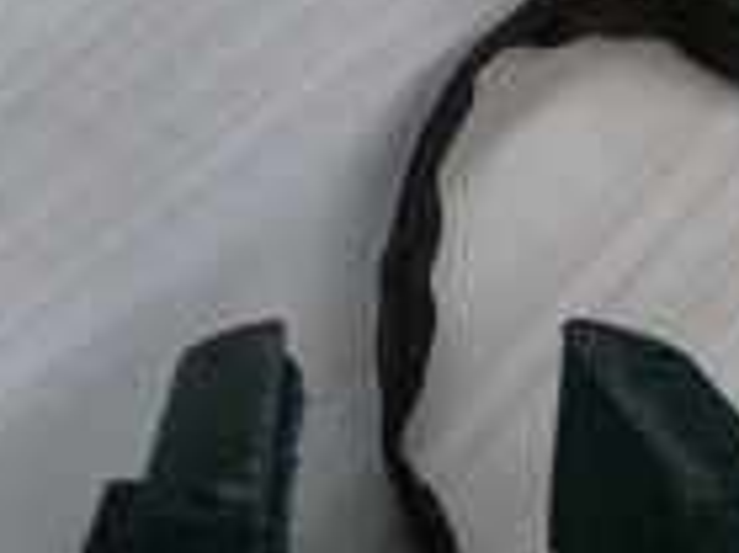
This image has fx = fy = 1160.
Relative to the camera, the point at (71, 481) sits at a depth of 13.3 cm.
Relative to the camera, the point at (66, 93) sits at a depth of 14.8 cm.
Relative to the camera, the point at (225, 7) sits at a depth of 15.2 cm.
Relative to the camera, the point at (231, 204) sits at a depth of 14.4 cm.
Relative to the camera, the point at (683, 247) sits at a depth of 14.5 cm.
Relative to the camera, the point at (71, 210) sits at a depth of 14.3 cm.
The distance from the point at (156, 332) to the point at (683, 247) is 6.6 cm.
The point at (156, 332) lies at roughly 13.9 cm from the camera.
